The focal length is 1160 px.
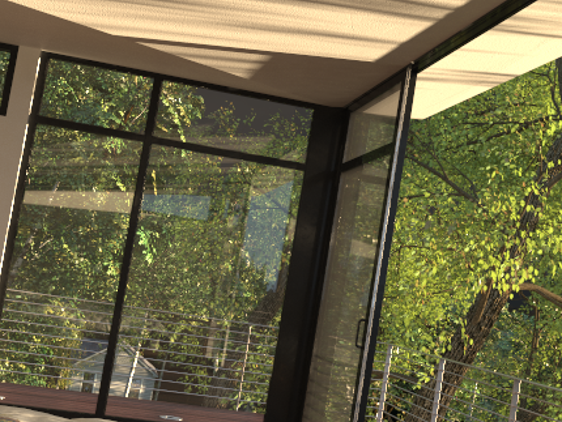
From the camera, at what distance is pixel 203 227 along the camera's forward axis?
8387 millimetres

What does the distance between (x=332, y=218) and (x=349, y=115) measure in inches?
29.5

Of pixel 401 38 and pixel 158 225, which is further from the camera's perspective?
pixel 158 225

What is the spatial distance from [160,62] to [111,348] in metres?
2.16

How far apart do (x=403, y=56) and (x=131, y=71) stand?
260cm

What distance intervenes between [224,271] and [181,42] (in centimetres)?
261

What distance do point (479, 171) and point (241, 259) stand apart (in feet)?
29.9

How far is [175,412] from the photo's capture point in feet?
27.2

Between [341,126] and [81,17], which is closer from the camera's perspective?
[81,17]

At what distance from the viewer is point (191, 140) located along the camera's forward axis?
8406 millimetres

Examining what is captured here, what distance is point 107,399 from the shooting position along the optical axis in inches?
325

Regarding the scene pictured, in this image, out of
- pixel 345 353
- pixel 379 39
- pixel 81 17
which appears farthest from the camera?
pixel 345 353

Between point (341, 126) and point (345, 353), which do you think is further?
point (341, 126)

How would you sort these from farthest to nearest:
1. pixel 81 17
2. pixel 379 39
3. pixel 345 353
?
pixel 345 353, pixel 379 39, pixel 81 17

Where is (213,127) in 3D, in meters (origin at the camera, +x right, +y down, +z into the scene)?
(-0.47, -0.60, 8.43)

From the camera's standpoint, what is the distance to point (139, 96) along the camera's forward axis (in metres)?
8.37

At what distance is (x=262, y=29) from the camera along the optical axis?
575 cm

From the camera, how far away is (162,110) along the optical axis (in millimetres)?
8390

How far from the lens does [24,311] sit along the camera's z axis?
26.9ft

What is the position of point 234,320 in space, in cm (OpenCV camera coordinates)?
(-32, 79, 840)

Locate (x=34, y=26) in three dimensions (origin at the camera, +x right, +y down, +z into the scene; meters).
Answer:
(-1.31, -0.99, 6.39)

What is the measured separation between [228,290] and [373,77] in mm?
2082

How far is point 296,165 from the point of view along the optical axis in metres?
8.50
